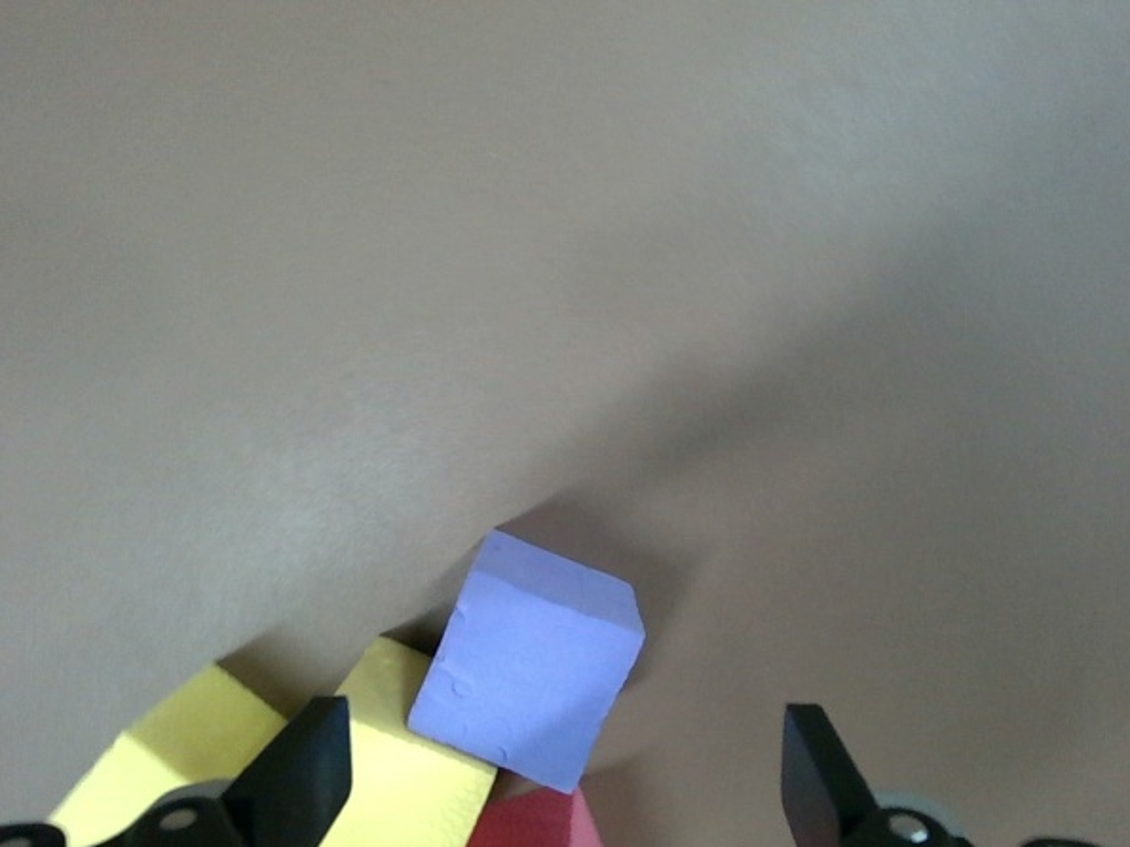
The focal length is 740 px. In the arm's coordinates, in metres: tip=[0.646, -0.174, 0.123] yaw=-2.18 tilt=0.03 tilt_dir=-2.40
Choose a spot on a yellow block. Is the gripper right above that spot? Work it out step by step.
Yellow block: pixel (399, 836)
Where the gripper would land: (574, 638)
Error right in the picture ≈ -0.058 m
Error up in the picture ≈ -0.065 m
Picture right, in the arm's axes = (cos(yaw), sin(yaw)) = (cos(-2.18), sin(-2.18)) = (-0.572, -0.820)
Picture up, in the arm's axes = (-sin(yaw), cos(yaw)) = (0.820, -0.572)
Move = error right × picture right + error up × picture up = -0.058 × (-0.572, -0.820) + (-0.065) × (0.820, -0.572) = (-0.020, 0.085) m
Goal = tip + move = (0.646, -0.174) + (-0.020, 0.085) = (0.626, -0.089) m
Distance to move = √((-0.020)² + 0.085²) = 0.087 m
Lined up (within 0.02 m)? 0.087 ≥ 0.02, so no
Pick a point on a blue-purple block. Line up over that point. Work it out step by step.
Blue-purple block: pixel (542, 640)
Where the gripper would land: (574, 638)
Error right in the picture ≈ -0.010 m
Error up in the picture ≈ -0.001 m
Picture right, in the arm's axes = (cos(yaw), sin(yaw)) = (cos(-2.18), sin(-2.18)) = (-0.572, -0.820)
Picture up, in the arm's axes = (-sin(yaw), cos(yaw)) = (0.820, -0.572)
Move = error right × picture right + error up × picture up = -0.010 × (-0.572, -0.820) + (-0.001) × (0.820, -0.572) = (0.005, 0.009) m
Goal = tip + move = (0.646, -0.174) + (0.005, 0.009) = (0.651, -0.165) m
Distance to move = √(0.005² + 0.009²) = 0.010 m
Lined up before the move (within 0.02 m)? 0.010 < 0.02, so yes
